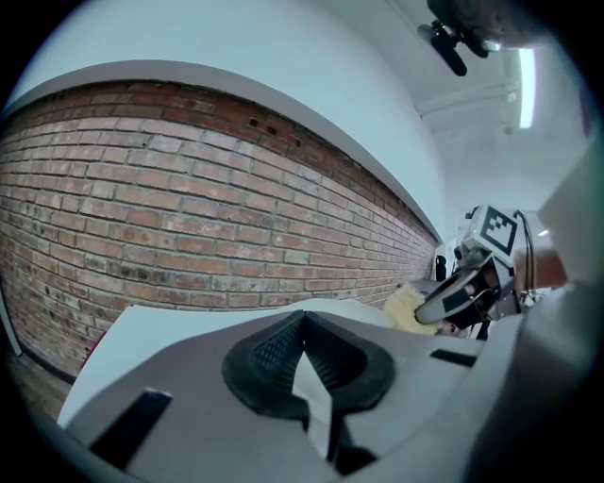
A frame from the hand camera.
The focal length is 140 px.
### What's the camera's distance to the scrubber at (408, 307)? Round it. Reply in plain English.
I'd estimate 16 centimetres.

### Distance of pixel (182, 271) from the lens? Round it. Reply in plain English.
Pixel (182, 271) sits about 38 centimetres away.

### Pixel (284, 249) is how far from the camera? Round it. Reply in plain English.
Depth: 56 centimetres.

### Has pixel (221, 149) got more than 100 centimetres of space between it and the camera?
No.

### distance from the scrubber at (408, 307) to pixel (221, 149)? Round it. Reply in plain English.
About 63 centimetres apart.

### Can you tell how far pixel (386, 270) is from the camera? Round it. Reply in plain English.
About 104 centimetres.

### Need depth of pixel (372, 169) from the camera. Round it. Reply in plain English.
I'd say 71 centimetres.

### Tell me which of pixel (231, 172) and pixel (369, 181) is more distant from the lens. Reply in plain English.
Pixel (369, 181), I'd say.

